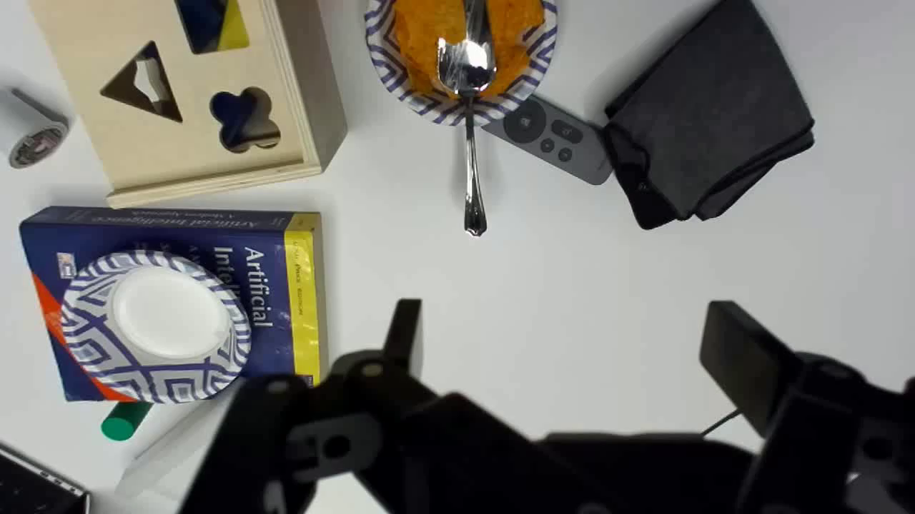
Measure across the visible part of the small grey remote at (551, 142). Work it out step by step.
Physical size ≈ 4.8 cm
Edge pixels: (542, 160), (567, 111)
Apparent size = √((567 - 542)² + (160 - 111)²) = 55 px
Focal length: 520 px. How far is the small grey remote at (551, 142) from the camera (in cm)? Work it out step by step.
Distance from the camera = focal length × physical size / apparent size = 520 × 4.8 / 55 = 45.4 cm
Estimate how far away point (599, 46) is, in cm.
45.4
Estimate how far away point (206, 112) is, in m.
0.331
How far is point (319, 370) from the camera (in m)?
0.514
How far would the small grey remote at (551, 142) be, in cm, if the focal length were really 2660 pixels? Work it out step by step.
Distance from the camera = focal length × physical size / apparent size = 2660 × 4.8 / 55 = 232.1 cm
